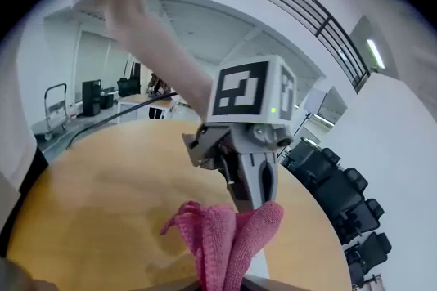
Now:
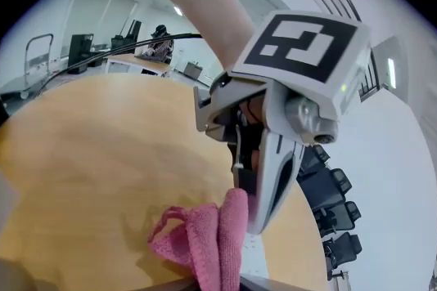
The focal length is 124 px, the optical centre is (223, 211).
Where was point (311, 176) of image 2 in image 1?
[325, 182]
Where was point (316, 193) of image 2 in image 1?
[333, 198]
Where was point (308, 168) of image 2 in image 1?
[322, 174]
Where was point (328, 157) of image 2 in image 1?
[339, 158]
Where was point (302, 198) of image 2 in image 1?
[314, 206]
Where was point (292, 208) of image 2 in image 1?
[302, 218]
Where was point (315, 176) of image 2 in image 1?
[329, 181]
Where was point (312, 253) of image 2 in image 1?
[329, 260]
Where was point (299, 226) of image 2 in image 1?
[311, 234]
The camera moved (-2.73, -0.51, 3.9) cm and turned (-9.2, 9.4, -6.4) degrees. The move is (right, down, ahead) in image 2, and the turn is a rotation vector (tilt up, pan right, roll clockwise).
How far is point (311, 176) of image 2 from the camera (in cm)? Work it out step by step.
In image 1: (325, 182)
Lens distortion: too large to triangulate
Depth by eye ~ 148.6 cm
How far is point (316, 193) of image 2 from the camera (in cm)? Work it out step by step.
In image 1: (333, 198)
Lens distortion: too large to triangulate
Depth by eye ~ 140.3 cm
